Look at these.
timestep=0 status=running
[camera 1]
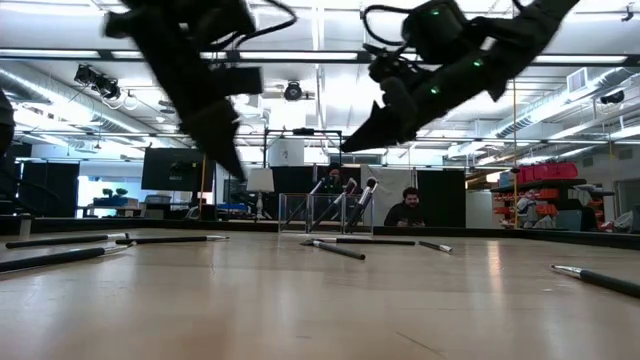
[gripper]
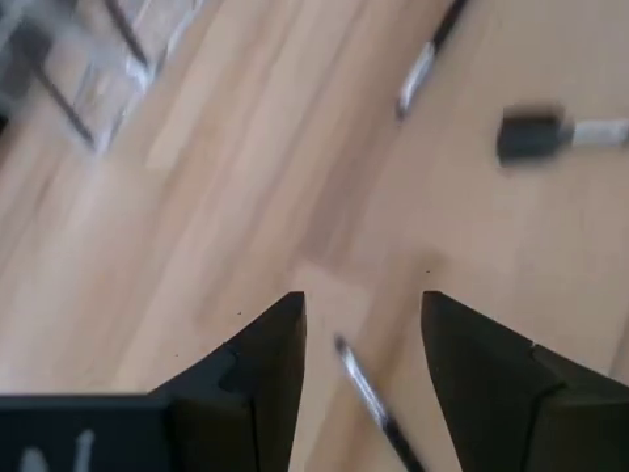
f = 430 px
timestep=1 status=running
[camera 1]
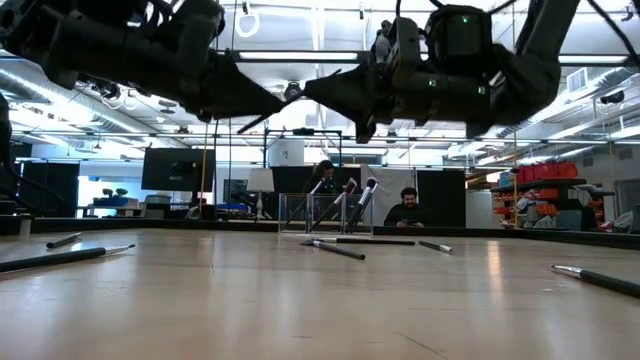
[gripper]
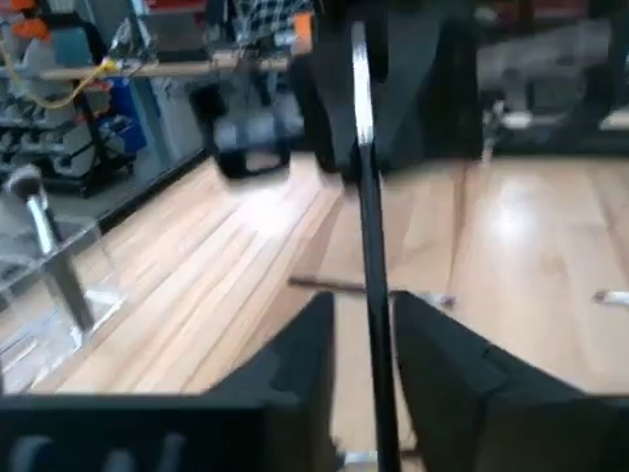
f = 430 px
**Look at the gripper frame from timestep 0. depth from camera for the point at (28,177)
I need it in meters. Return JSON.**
{"answer_m": 0.284}

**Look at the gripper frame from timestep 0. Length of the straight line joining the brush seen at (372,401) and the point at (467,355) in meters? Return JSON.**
{"answer_m": 0.112}

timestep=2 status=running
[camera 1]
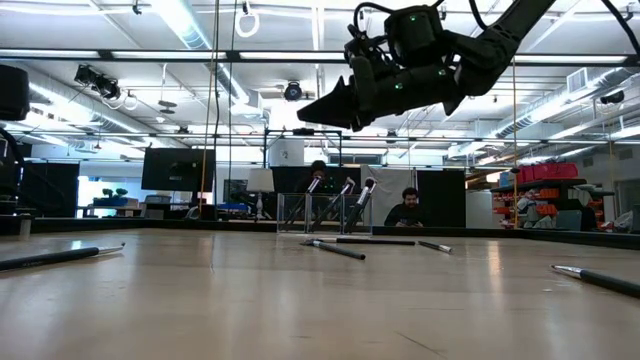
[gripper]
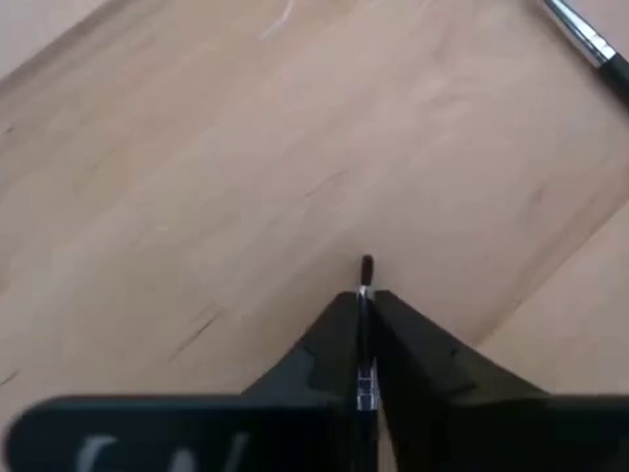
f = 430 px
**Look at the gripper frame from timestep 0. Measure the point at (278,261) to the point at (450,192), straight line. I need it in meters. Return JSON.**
{"answer_m": 0.088}

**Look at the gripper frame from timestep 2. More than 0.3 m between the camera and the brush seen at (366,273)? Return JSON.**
{"answer": false}

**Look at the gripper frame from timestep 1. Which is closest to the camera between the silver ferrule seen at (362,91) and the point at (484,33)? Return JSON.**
{"answer": "silver ferrule seen at (362,91)"}

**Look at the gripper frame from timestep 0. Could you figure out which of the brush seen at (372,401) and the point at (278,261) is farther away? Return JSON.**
{"answer": "point at (278,261)"}

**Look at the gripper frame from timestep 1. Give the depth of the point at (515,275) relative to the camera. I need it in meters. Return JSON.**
{"answer_m": 0.346}

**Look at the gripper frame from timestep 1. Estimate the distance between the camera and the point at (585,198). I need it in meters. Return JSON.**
{"answer_m": 0.438}

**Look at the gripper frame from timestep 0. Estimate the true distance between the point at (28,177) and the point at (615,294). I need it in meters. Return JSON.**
{"answer_m": 0.336}

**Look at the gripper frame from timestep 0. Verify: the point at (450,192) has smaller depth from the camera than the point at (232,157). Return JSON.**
{"answer": true}

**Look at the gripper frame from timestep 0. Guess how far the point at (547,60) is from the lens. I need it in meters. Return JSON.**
{"answer_m": 0.192}

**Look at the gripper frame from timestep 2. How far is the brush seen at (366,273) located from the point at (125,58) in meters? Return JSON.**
{"answer_m": 0.087}

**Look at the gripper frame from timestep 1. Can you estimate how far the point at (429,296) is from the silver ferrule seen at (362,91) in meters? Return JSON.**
{"answer_m": 0.229}

